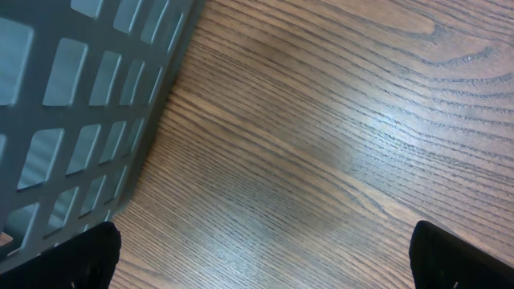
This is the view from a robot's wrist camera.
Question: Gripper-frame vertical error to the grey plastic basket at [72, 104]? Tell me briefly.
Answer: You'd move 1.6 in up.

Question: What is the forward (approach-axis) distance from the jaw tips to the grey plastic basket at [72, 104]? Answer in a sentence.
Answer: In the pointing direction, the distance still to close between the jaws and the grey plastic basket at [72, 104] is 1.4 in.

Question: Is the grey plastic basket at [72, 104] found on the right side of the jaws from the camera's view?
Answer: No.

